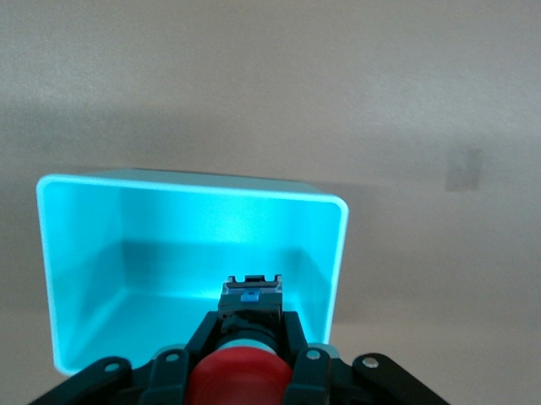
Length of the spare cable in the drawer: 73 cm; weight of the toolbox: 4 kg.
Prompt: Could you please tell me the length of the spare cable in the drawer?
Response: 73 cm

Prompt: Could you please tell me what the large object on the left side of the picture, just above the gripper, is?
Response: An empty cyan plastic container

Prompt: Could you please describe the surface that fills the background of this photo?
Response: A plain greyish-beige surface

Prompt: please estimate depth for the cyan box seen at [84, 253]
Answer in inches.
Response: 7.4in

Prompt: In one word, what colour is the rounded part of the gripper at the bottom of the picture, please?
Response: Red

